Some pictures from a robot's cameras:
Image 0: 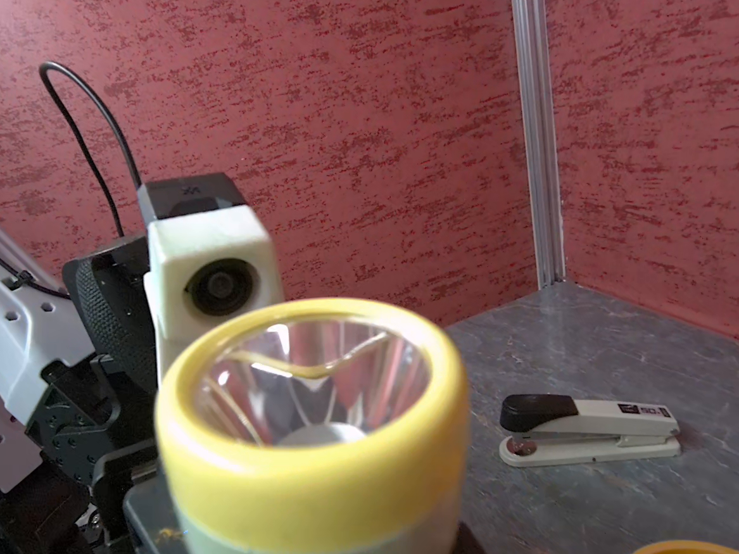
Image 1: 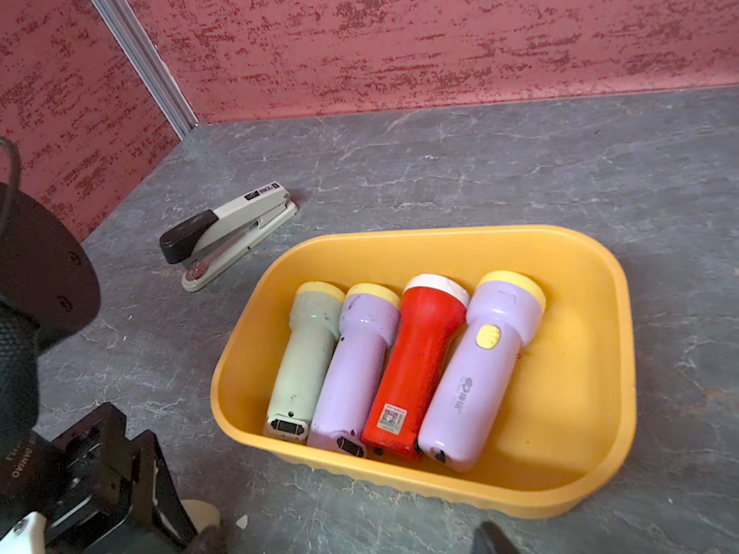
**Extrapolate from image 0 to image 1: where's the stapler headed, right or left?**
left

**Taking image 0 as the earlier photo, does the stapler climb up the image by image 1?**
yes

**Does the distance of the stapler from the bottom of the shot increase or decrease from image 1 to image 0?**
decrease

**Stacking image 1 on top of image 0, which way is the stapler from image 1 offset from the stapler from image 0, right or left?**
left

